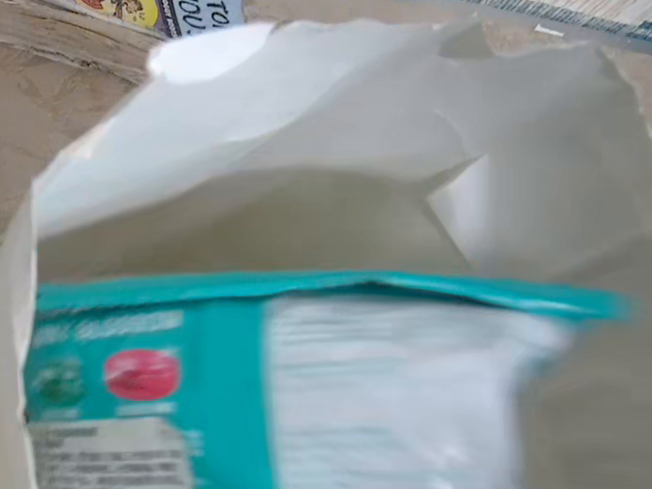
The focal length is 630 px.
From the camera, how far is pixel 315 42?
129 mm

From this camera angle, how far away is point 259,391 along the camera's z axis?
0.13 metres

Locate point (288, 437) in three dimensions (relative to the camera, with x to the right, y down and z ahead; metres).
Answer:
(-0.007, 0.035, 0.125)

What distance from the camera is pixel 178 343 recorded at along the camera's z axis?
12.7cm

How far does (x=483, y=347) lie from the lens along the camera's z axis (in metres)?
0.14

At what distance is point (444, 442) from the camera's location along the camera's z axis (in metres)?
0.13

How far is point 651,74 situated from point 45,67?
633 mm

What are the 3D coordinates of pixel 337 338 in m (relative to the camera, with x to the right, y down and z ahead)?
(0.002, 0.017, 0.132)

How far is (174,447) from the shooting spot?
12.0 cm

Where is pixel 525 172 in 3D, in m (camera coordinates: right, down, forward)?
(0.045, -0.015, 0.191)

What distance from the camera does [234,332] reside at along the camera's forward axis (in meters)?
0.13

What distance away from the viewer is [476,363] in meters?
0.14

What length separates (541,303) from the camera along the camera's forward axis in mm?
149
